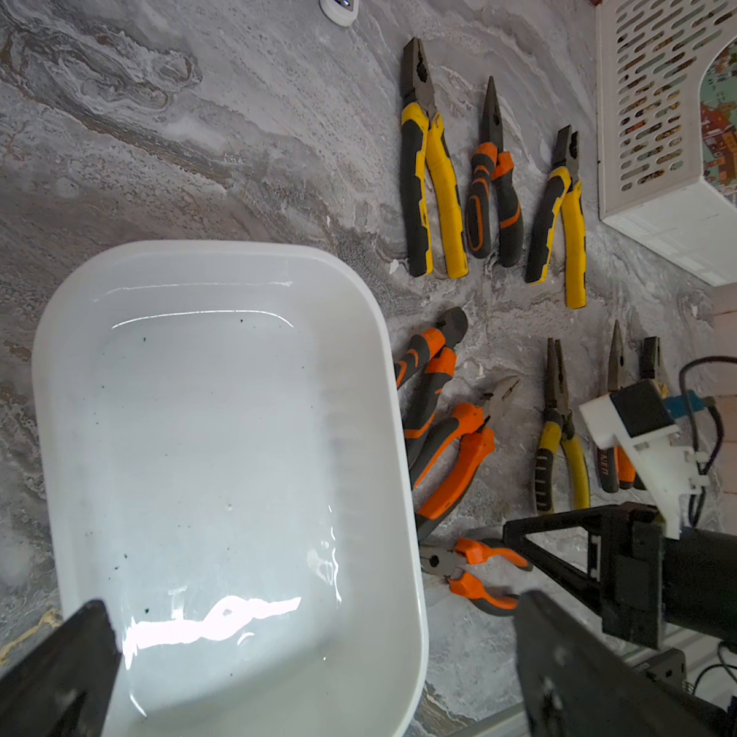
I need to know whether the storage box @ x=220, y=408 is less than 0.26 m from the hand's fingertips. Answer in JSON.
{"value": true}
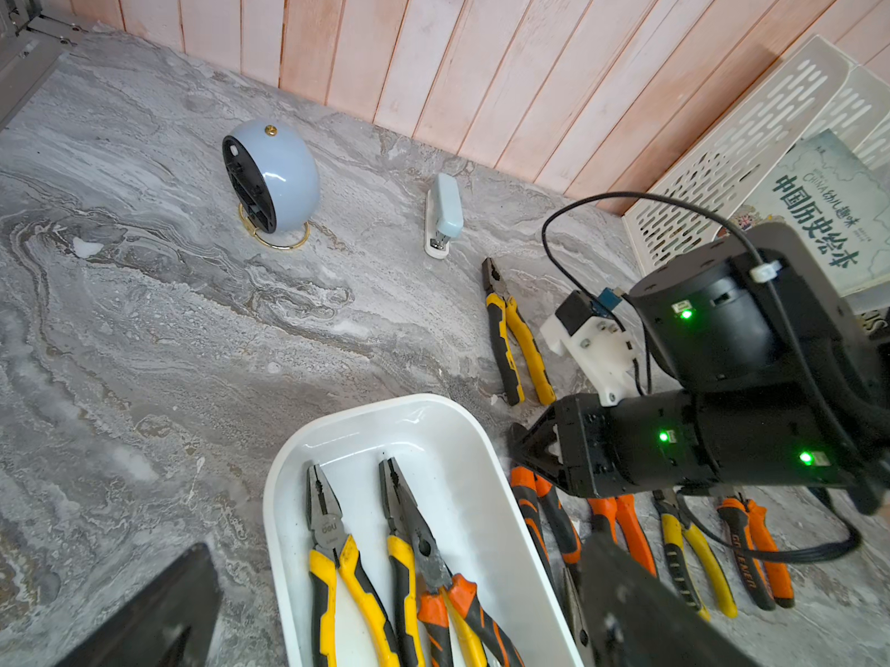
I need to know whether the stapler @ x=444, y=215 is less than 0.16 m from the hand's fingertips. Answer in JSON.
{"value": false}
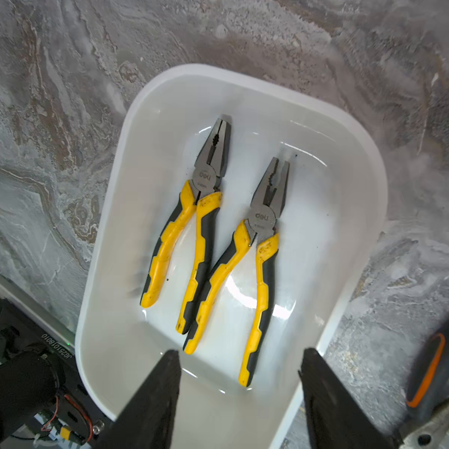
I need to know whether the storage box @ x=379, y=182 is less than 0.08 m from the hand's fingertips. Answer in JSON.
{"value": false}
